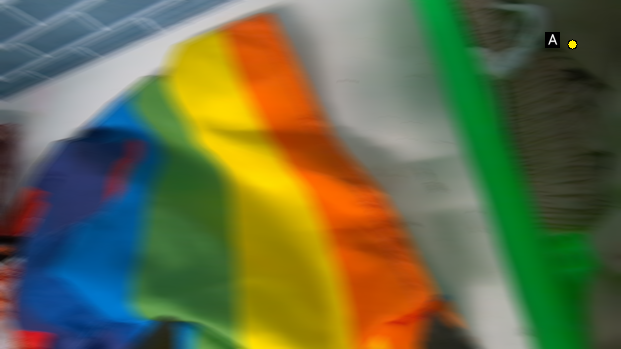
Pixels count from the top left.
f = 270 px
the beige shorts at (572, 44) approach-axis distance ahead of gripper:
11.0 centimetres
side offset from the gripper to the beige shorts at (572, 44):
16.6 centimetres right
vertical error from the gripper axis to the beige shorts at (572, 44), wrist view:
7.7 centimetres up
